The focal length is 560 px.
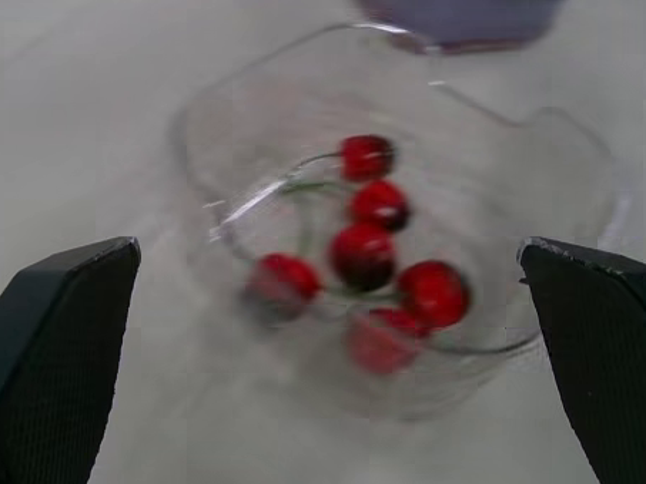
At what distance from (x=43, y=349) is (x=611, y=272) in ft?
0.243

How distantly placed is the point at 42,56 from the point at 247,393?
0.246 meters

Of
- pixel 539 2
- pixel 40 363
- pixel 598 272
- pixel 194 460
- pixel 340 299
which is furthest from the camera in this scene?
pixel 539 2

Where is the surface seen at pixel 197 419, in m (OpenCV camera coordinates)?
(-0.047, 0.066, 0.210)

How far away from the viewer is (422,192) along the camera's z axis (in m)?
0.308

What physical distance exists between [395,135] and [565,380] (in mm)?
257

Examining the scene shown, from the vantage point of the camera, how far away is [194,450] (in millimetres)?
202

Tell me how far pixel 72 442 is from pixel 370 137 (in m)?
0.251

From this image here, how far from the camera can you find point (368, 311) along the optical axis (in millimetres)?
246

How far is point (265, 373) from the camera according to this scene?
224 mm

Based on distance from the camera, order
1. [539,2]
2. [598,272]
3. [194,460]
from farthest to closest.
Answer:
[539,2], [194,460], [598,272]

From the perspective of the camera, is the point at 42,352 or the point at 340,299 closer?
the point at 42,352

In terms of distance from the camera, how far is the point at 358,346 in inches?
9.24

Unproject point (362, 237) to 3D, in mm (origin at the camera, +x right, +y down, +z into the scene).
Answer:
(18, -3, 263)

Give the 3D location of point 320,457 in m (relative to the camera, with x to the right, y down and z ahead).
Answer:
(-0.001, 0.080, 0.213)

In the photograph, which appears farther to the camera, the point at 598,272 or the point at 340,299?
the point at 340,299

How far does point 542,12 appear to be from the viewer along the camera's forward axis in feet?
1.338

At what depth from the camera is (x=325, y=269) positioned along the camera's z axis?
0.871 ft

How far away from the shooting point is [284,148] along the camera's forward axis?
30.5 cm

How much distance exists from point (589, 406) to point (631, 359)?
0.013 m

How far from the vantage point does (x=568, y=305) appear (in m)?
0.090

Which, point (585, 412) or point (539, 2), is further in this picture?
point (539, 2)
